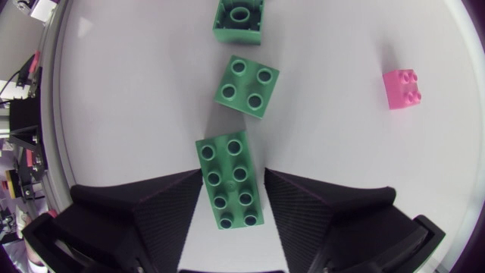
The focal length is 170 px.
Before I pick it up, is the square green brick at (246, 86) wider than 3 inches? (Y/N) N
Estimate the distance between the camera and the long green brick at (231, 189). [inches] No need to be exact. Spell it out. four inches
